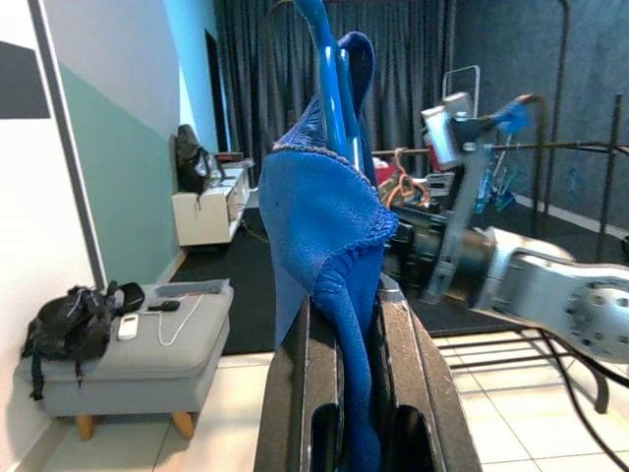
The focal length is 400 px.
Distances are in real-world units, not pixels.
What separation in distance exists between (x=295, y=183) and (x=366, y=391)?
0.051 meters

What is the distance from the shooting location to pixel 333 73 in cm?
11.1

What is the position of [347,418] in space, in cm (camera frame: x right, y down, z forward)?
(0.5, 3.2, 6.9)

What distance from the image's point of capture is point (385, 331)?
7.5 cm

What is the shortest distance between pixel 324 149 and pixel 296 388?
59mm

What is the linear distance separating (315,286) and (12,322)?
1265 millimetres

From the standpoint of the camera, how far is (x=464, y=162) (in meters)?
0.253

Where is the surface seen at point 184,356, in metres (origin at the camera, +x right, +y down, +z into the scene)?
(-0.348, 0.319, 1.046)

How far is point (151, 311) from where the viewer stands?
3.953 ft

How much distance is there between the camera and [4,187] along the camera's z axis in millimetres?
1045

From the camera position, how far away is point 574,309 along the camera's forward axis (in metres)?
0.267

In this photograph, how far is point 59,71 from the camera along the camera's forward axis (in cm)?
129.4

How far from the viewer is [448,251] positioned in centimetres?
27.3

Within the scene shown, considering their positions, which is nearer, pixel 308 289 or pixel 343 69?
pixel 308 289

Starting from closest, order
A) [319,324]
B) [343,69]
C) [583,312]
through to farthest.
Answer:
[319,324] → [343,69] → [583,312]

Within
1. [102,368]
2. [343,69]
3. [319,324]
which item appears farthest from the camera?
[102,368]

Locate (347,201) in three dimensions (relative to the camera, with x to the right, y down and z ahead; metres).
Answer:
(0.007, -0.008, 0.094)

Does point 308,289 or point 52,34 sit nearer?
point 308,289

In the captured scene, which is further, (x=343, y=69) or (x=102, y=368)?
(x=102, y=368)

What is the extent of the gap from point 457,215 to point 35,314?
124.5cm

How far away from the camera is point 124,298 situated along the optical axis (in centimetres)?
123.2

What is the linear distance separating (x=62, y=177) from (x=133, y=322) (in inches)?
21.11
